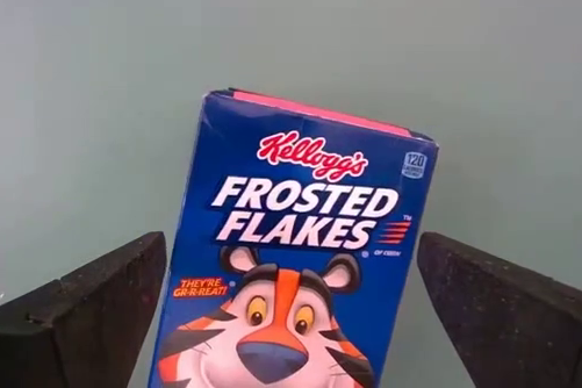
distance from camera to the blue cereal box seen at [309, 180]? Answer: Somewhere near 10.5 cm.
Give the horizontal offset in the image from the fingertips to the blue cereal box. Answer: Roughly 0.4 cm right for the blue cereal box.
